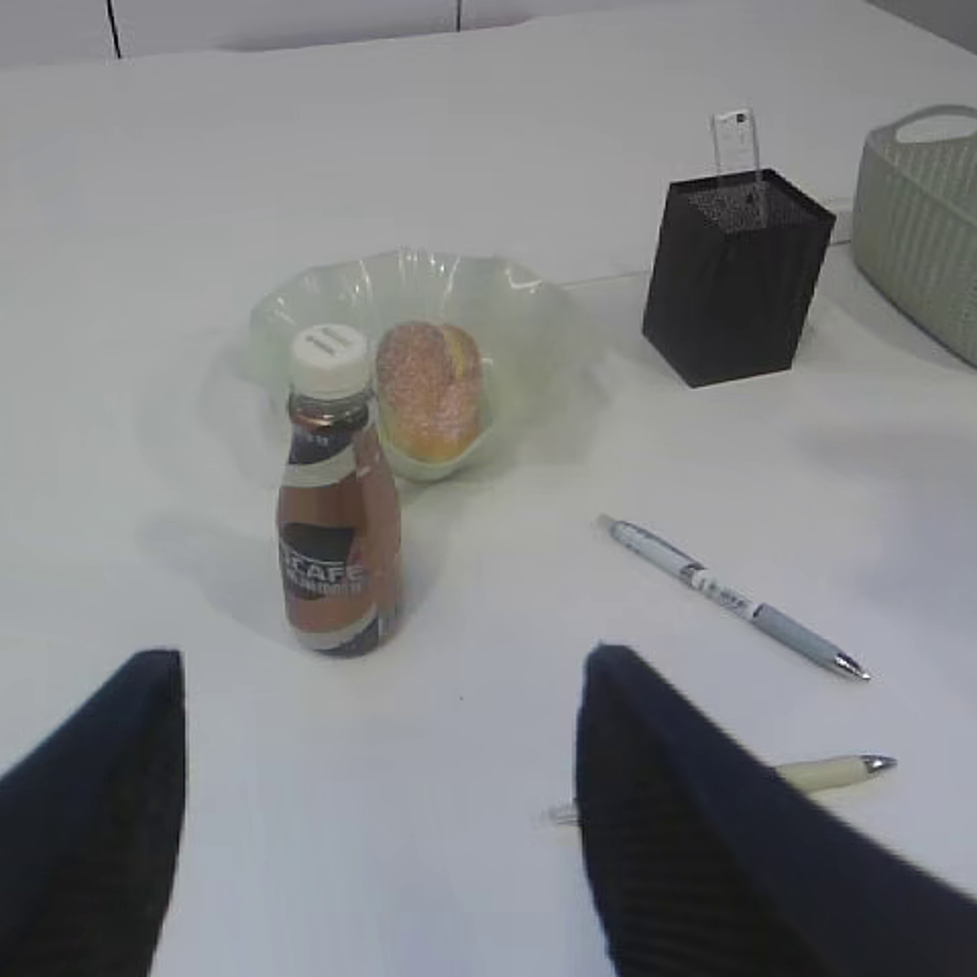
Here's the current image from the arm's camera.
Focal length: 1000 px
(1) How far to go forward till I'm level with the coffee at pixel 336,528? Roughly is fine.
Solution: 29 cm
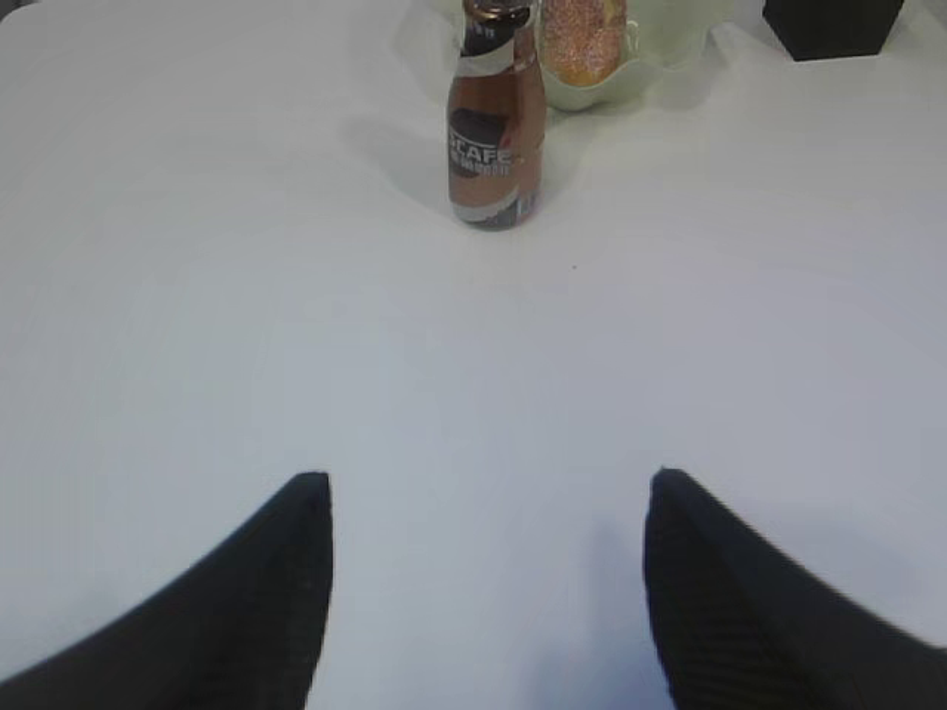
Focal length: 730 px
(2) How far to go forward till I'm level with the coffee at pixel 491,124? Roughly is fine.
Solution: 31 cm
